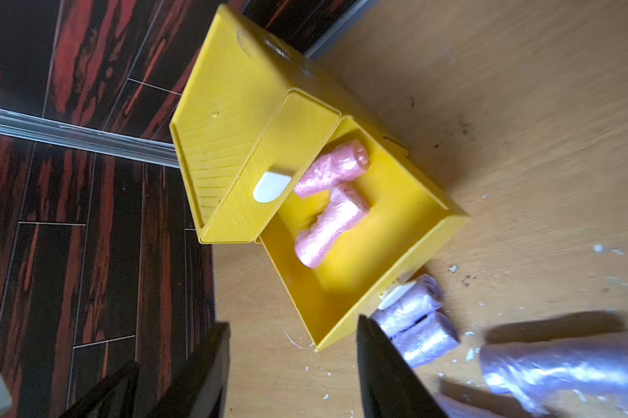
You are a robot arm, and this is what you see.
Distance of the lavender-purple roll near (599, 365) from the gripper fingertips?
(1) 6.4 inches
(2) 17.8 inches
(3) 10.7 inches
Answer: 3
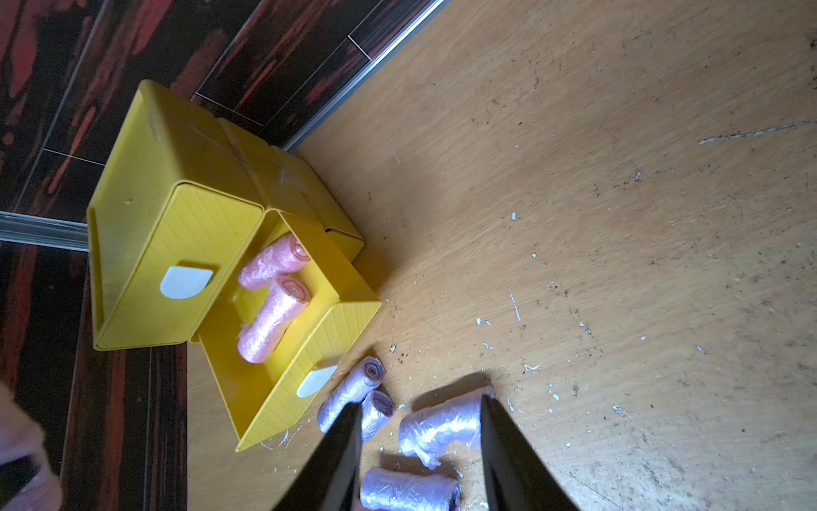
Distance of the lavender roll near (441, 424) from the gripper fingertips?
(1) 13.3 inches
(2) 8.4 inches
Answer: 2
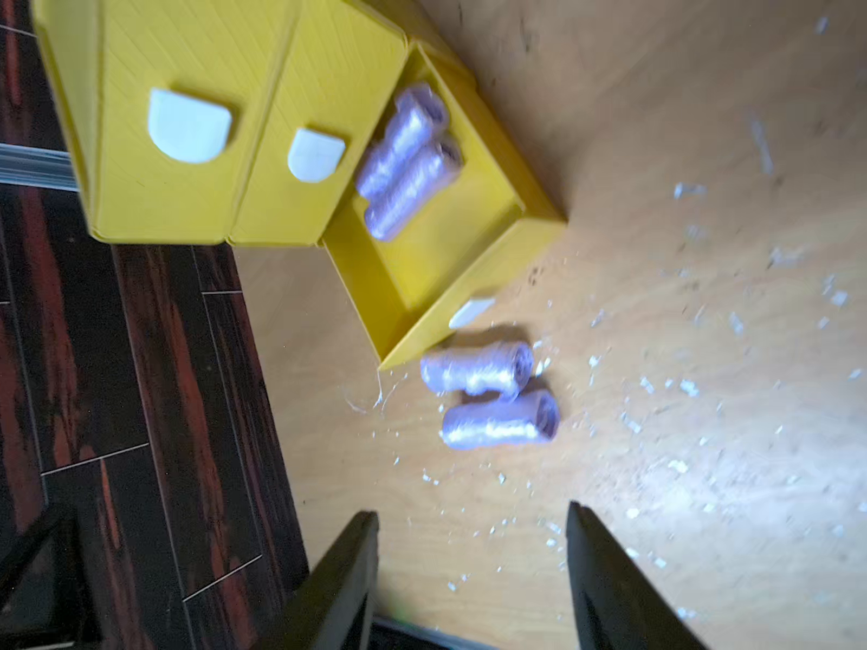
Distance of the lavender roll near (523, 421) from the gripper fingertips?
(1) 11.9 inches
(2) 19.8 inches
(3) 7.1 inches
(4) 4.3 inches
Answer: 3
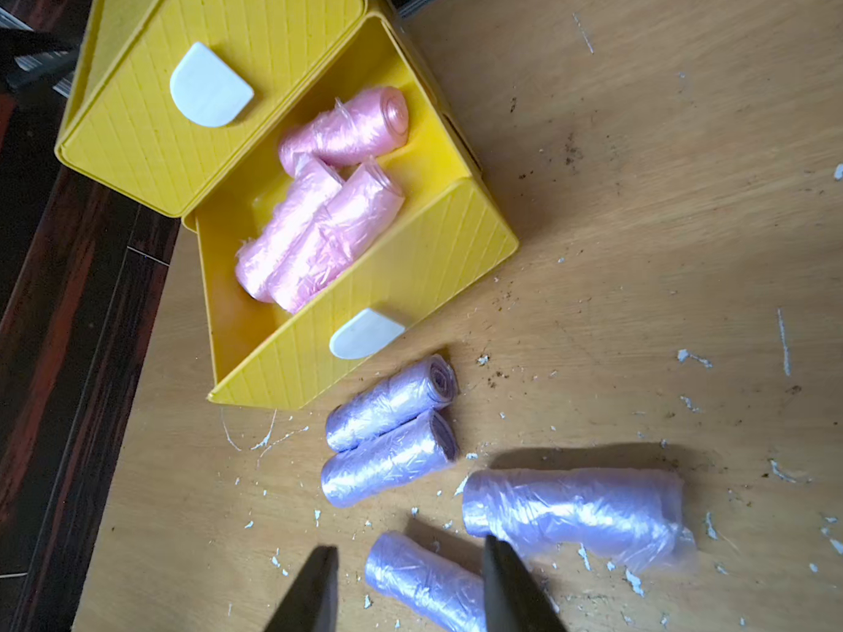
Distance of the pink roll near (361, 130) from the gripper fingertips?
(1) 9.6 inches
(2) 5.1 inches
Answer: 1
